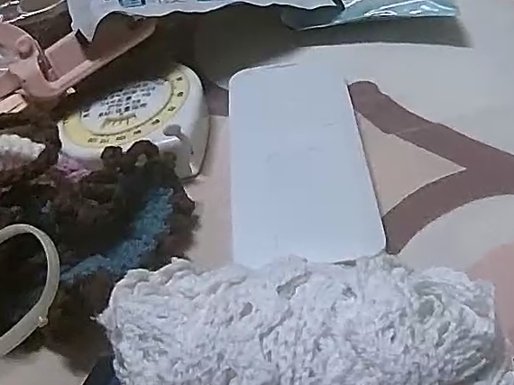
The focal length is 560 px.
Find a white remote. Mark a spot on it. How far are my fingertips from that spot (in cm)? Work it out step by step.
Where the fingertips would meet: at (317, 374), depth ≈ 12.9 cm
White remote: at (300, 169), depth ≈ 15.3 cm
Ahead = object depth - fingertip depth = 15.3 - 12.9 = 2.4 cm
Right of the fingertips ≈ -0.5 cm
Down from the fingertips ≈ -5.1 cm
Distance = sqrt(ahead^2 + right^2 + down^2) = sqrt(2.4^2 + (-0.5)^2 + (-5.1)^2) = 5.7 cm
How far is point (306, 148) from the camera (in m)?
0.157
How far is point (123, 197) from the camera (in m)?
0.137
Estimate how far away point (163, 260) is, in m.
0.141
